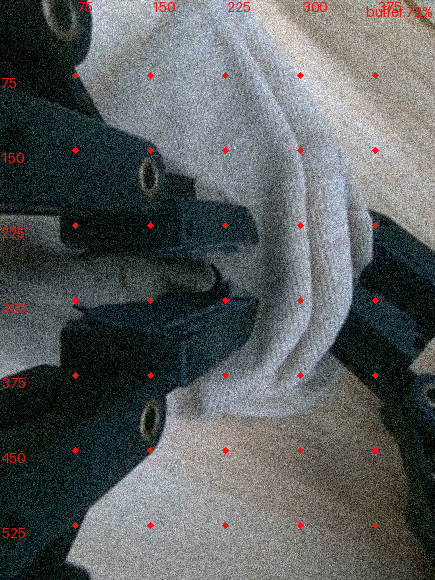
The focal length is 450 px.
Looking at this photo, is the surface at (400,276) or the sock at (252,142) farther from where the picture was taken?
the surface at (400,276)
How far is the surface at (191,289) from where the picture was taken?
104 millimeters
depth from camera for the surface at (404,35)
153 millimeters
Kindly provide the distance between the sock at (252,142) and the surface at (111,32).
50 millimeters
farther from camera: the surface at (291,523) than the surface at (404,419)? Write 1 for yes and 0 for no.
1
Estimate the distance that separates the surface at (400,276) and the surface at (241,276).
52 millimeters
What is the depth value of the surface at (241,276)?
101 millimeters
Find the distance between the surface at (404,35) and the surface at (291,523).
174 millimeters
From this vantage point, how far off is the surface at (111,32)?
106 millimeters
